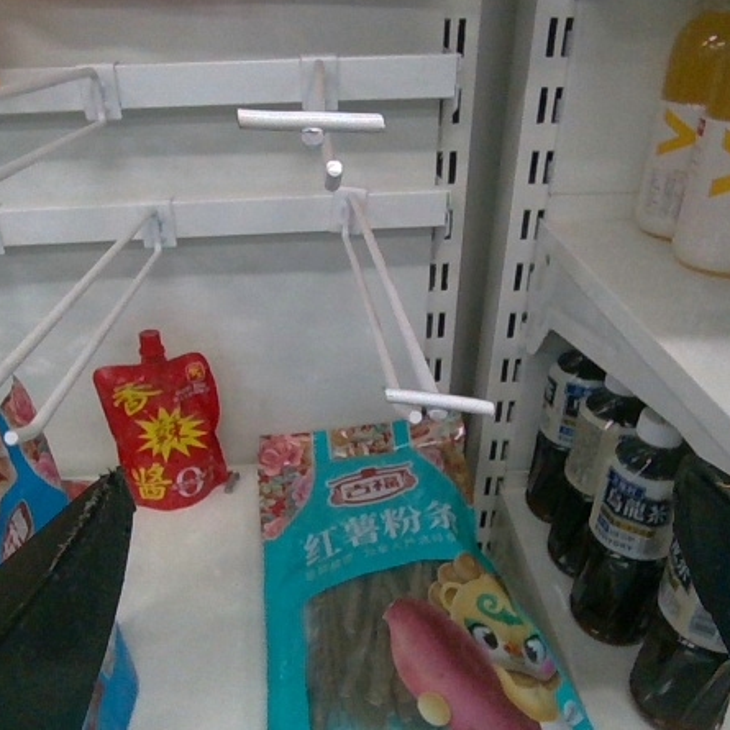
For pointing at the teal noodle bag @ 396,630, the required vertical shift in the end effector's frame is down.
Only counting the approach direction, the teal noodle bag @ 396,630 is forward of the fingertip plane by 20.1cm.
